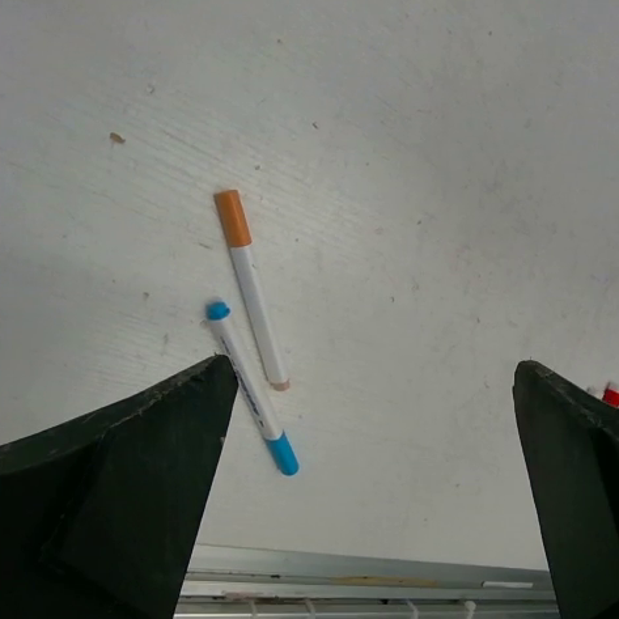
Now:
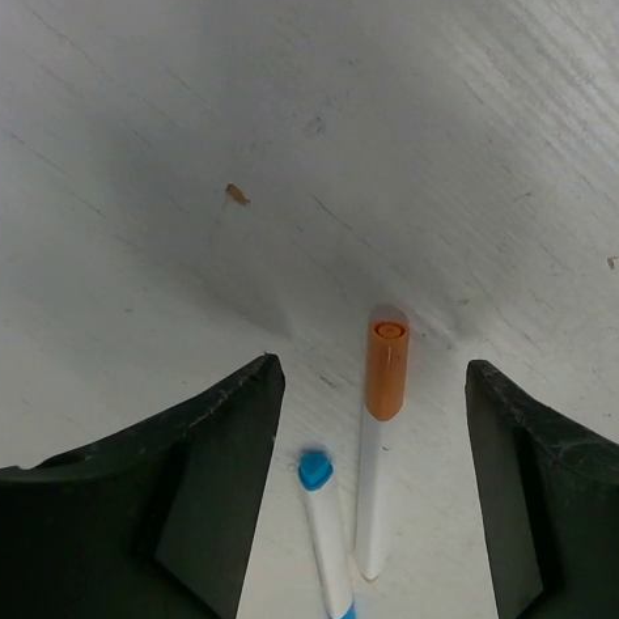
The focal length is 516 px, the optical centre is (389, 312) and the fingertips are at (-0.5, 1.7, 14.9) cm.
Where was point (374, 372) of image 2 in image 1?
[229, 223]
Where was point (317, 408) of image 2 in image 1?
[204, 269]
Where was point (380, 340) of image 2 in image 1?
[225, 200]
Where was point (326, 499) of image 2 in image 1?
[233, 327]
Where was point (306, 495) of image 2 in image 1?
[220, 324]
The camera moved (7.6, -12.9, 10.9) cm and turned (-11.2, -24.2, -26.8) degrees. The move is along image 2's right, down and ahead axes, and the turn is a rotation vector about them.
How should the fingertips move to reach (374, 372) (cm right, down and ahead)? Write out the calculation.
In image 1: (229, 223)
Lens distortion: small
Without the rotation = (229, 223) rotated by (11.2, 24.2, 26.8) degrees = (526, 104)
Parallax in y = 104 - 372 = -268 px
Pixels from centre = 104 - 312 = -208 px
Depth = (focal length * move down - pixels from centre * move ahead) / parallax = (516 * (-12.9) - (-208) * 10.9) / (-268) = (-6656.4 - (-2267.2)) / (-268) = -4389.2 / (-268) = 16.4 cm
Right of the camera = (x - centre x) * depth / focal length = (374 - 389) * 16.4 / 516 = -0.5 cm
Down from the camera = (y - centre y) * depth / focal length = (372 - 312) * 16.4 / 516 = 1.9 cm
From the fingertips = (right, down, depth) - fingertips = (-0.5, 1.9, 16.4) - (-0.5, 1.7, 14.9) = (0.0, 0.2, 1.5) cm
Is that point where the fingertips would close? maybe
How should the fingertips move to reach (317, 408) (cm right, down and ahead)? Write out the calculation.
In image 1: (204, 269)
Lens distortion: small
Without the rotation = (204, 269) rotated by (11.2, 24.2, 26.8) degrees = (482, 142)
Parallax in y = 142 - 408 = -266 px
Pixels from centre = 142 - 312 = -170 px
Depth = (focal length * move down - pixels from centre * move ahead) / parallax = (516 * (-12.9) - (-170) * 10.9) / (-266) = (-6656.4 - (-1853)) / (-266) = -4803.4 / (-266) = 18.1 cm
Right of the camera = (x - centre x) * depth / focal length = (317 - 389) * 18.1 / 516 = -2.5 cm
Down from the camera = (y - centre y) * depth / focal length = (408 - 312) * 18.1 / 516 = 3.4 cm
From the fingertips = (right, down, depth) - fingertips = (-2.5, 3.4, 18.1) - (-0.5, 1.7, 14.9) = (-2.0, 1.7, 3.2) cm
Is that point where the fingertips would close? no
